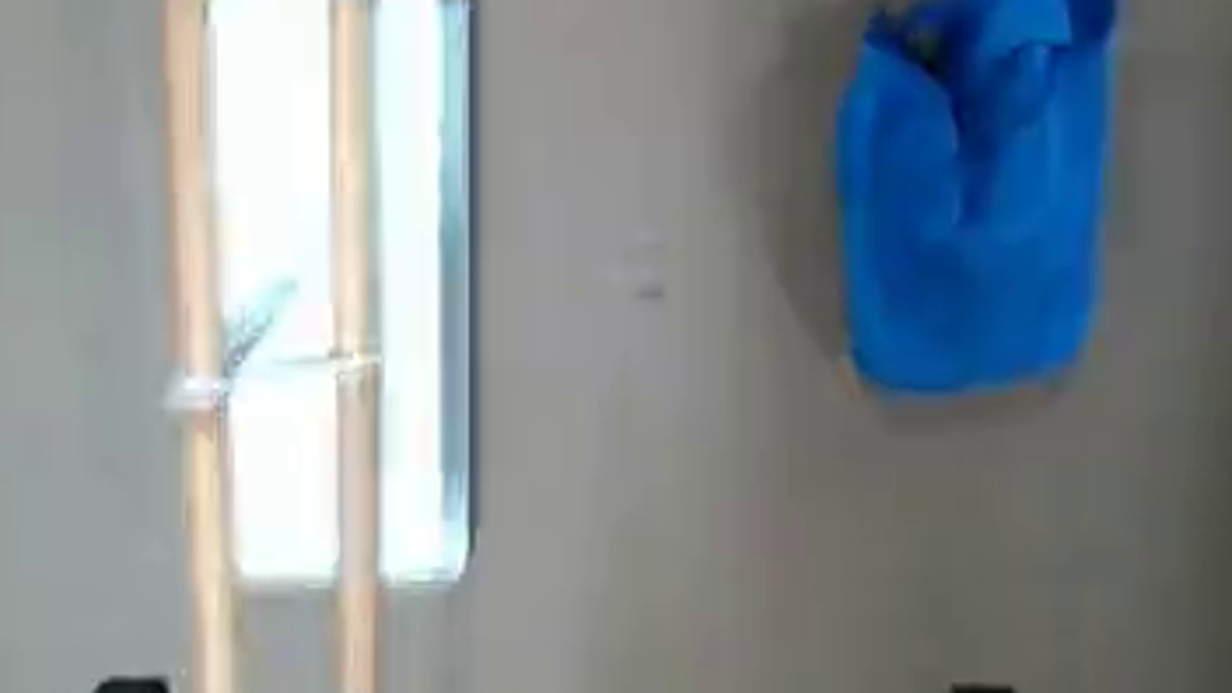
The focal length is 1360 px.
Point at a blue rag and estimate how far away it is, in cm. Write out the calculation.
Pixel: (971, 124)
Opposite edges: (839, 156), (1101, 174)
Size in the image = sqrt((1101 - 839)^2 + (174 - 156)^2) = 263 px
True size ≈ 9.8 cm
Depth = focal length * true size / size in the image = 1360 * 9.8 / 263 = 50.7 cm
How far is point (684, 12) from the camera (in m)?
0.52
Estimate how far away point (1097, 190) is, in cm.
51.6
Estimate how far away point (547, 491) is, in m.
0.56
